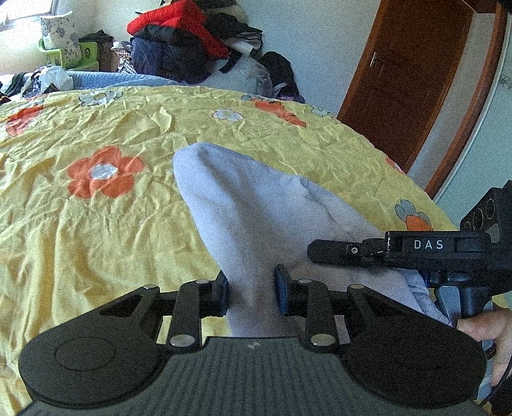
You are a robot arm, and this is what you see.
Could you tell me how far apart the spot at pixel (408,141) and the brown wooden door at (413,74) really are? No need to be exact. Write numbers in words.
sixty-four centimetres
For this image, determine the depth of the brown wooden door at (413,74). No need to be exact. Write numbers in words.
one hundred forty-one centimetres
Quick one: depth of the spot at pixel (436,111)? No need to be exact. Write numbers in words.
one hundred fifty-three centimetres
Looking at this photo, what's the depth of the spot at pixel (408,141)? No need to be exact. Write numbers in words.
one hundred seventy-nine centimetres
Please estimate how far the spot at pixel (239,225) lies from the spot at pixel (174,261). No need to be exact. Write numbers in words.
seven centimetres
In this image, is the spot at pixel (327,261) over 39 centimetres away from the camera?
no
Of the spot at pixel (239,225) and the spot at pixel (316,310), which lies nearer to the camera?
the spot at pixel (316,310)
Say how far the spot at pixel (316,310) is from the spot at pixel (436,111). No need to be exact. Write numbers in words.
two hundred thirty-eight centimetres
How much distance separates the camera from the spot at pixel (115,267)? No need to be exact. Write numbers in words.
fifteen centimetres
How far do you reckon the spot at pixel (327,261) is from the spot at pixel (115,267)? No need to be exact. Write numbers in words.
sixteen centimetres
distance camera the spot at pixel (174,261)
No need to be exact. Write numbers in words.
seventeen centimetres
